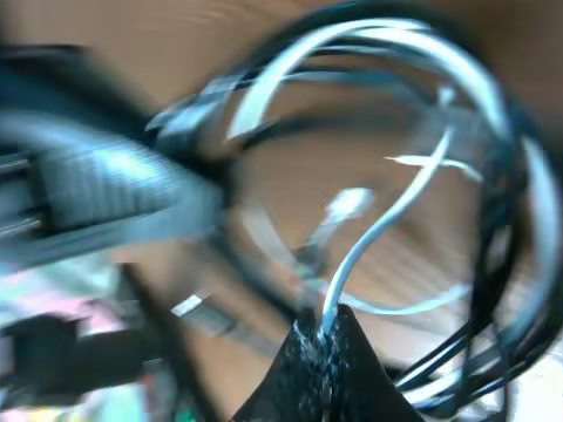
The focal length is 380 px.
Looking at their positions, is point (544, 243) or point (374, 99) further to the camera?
point (374, 99)

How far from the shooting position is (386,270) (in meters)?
0.232

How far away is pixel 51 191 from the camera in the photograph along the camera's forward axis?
4.58 inches

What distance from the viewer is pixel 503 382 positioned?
16.1 centimetres

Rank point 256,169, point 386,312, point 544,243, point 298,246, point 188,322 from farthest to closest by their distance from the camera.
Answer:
point 188,322, point 256,169, point 298,246, point 386,312, point 544,243

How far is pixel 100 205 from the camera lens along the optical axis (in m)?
0.117

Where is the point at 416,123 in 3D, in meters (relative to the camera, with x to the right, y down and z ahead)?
(0.079, -0.051, 0.215)

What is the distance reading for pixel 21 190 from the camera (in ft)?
0.380

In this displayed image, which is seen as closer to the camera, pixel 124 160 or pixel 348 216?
pixel 124 160

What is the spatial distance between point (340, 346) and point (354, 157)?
0.188 m

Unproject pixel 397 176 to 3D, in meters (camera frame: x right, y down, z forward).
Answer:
(0.071, -0.021, 0.226)

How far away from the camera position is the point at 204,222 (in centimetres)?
11.7

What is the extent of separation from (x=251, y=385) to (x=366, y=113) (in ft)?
0.811

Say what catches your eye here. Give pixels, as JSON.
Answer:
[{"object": "shorter thin white cord", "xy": [358, 249]}]

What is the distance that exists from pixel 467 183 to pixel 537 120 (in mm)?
43

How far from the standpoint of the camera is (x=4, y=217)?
11.9 centimetres

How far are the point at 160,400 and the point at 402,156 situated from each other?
362mm

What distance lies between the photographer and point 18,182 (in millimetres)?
115
